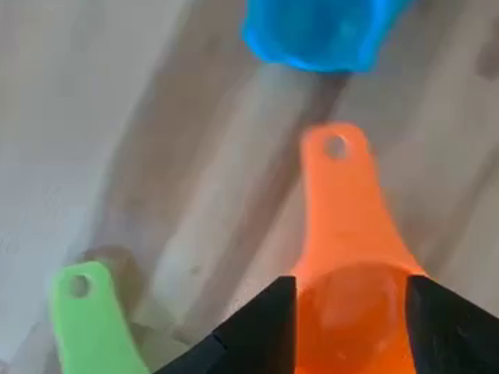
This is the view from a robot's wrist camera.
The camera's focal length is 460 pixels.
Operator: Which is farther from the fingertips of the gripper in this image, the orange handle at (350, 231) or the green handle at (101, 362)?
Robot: green handle
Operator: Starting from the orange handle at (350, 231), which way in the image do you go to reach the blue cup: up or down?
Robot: up
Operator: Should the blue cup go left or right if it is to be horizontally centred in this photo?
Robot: left
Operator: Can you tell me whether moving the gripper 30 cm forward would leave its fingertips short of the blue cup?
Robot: no
